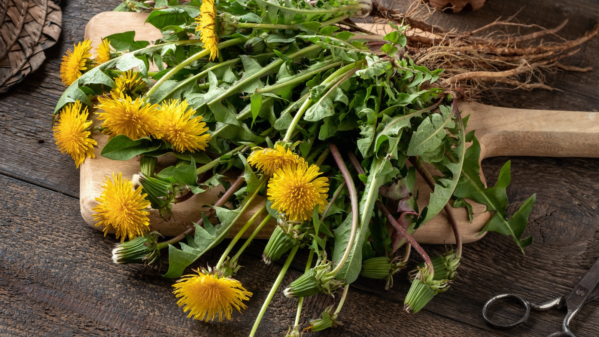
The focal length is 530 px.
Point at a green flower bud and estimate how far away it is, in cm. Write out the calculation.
Pixel: (314, 282)
Edge pixels: (283, 293), (334, 275)
Apparent span = √((334 - 283)² + (293 - 275)²) = 54 px
Actual span ≈ 2.6 cm
Depth = focal length · actual span / apparent span = 530 · 2.6 / 54 = 25.5 cm
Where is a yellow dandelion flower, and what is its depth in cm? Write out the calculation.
Pixel: (210, 296)
Edge pixels: (173, 291), (249, 299)
Apparent span = √((249 - 173)² + (299 - 291)²) = 76 px
Actual span ≈ 3.7 cm
Depth = focal length · actual span / apparent span = 530 · 3.7 / 76 = 25.8 cm
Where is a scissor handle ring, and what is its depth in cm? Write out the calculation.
Pixel: (502, 298)
Edge pixels: (483, 312), (529, 308)
Apparent span = √((529 - 483)² + (312 - 308)²) = 46 px
Actual span ≈ 2.6 cm
Depth = focal length · actual span / apparent span = 530 · 2.6 / 46 = 30.0 cm
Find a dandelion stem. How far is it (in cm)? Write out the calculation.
Pixel: (352, 200)
Edge pixels: (334, 143), (340, 270)
Apparent span = √((340 - 334)² + (270 - 143)²) = 127 px
Actual span ≈ 6.6 cm
Depth = focal length · actual span / apparent span = 530 · 6.6 / 127 = 27.5 cm
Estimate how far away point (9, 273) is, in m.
0.293
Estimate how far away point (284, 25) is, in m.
0.314
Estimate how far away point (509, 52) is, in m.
0.406
